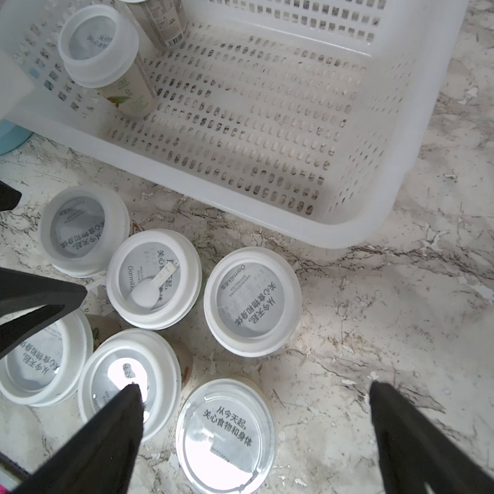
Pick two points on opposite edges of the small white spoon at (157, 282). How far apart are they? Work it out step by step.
Real size: about 4.0 cm
Edge pixels: (137, 304), (175, 263)
Size in the image = sqrt((175 - 137)^2 + (304 - 263)^2) = 56 px
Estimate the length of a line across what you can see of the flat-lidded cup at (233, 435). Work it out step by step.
Real size: about 6.8 cm
Edge pixels: (175, 435), (275, 435)
Size in the image = 275 - 175 = 100 px
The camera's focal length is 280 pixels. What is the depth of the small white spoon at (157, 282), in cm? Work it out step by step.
Depth = focal length * real size / size in the image = 280 * 4.0 / 56 = 20.0 cm
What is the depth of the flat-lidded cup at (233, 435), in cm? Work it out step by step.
Depth = focal length * real size / size in the image = 280 * 6.8 / 100 = 19.0 cm
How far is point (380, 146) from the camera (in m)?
0.19
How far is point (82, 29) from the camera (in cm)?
24.7
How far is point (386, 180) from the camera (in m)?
0.17
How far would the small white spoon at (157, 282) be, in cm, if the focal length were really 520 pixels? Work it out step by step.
Depth = focal length * real size / size in the image = 520 * 4.0 / 56 = 37.1 cm
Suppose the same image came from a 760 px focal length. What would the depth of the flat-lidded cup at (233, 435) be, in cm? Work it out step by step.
Depth = focal length * real size / size in the image = 760 * 6.8 / 100 = 51.7 cm
